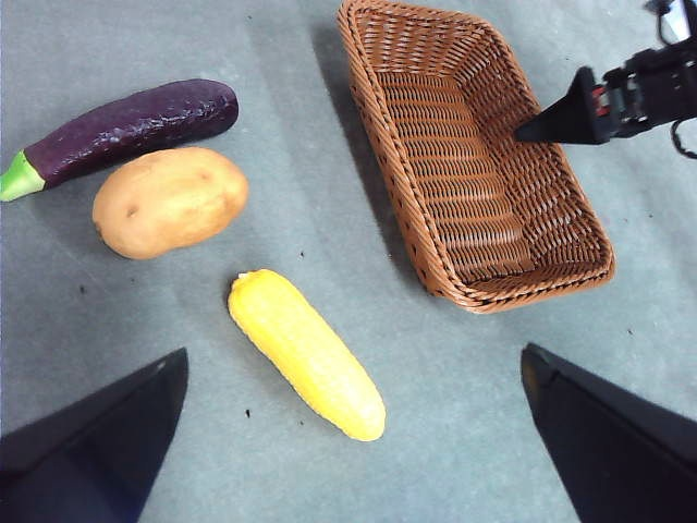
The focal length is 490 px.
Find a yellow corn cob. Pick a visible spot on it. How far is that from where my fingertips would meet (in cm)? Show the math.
Where the fingertips would meet: at (356, 362), depth ≈ 13.3 cm
Yellow corn cob: at (307, 351), depth ≈ 30.3 cm
Ahead = object depth − fingertip depth = 30.3 − 13.3 = 17.0 cm
Right of the fingertips ≈ -3.0 cm
Down from the fingertips ≈ 2.8 cm
Distance = √(ahead² + right² + down²) = √(17.0² + (-3.0)² + 2.8²) = 17.5 cm
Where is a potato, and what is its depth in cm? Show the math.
Position in the image: (169, 201)
Opposite edges: (95, 224), (242, 174)
Apparent size = √((242 − 95)² + (224 − 174)²) = 155 px
Physical size ≈ 9.2 cm
Distance from the camera = focal length × physical size ÷ apparent size = 490 × 9.2 ÷ 155 = 29.1 cm
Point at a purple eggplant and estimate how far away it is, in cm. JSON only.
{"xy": [132, 130], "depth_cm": 32.4}
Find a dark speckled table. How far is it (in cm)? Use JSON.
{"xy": [328, 218], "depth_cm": 40.3}
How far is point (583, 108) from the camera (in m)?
0.41
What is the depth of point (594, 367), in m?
0.46
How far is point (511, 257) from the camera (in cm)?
45.9
